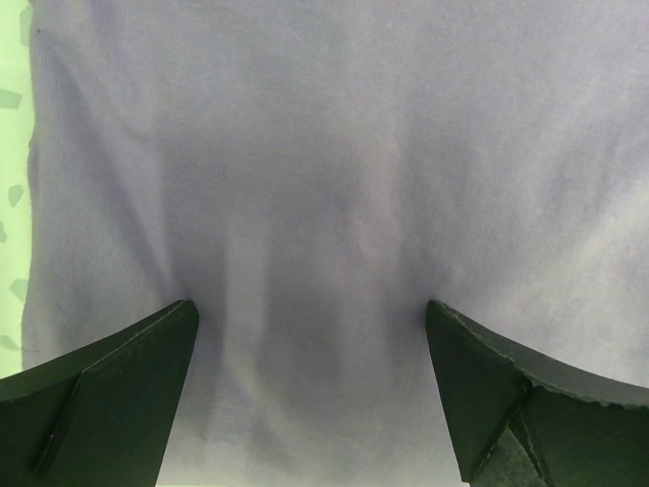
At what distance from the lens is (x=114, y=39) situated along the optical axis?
13.6cm

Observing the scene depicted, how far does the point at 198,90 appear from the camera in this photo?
13.5cm

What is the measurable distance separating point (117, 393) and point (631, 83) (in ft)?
0.616

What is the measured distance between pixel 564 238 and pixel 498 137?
45 mm

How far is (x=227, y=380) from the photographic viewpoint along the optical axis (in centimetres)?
15.3

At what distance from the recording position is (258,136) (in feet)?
0.455

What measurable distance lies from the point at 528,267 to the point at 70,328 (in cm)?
17.5

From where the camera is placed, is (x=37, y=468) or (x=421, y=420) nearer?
(x=37, y=468)

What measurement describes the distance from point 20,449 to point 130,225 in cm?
9.1

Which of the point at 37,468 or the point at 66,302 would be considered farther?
the point at 66,302

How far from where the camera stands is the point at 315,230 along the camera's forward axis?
14.3 centimetres

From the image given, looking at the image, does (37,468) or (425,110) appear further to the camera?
(425,110)

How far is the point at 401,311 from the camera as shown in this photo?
15.0cm

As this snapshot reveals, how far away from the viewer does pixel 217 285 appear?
147mm

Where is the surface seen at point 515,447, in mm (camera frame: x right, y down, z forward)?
(38, 41, 80)

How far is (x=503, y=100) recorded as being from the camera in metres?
0.139

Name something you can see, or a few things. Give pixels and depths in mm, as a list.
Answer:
- lilac cloth (325, 152): 140 mm

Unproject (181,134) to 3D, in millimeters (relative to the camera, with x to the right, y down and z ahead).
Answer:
(-52, -39, 137)
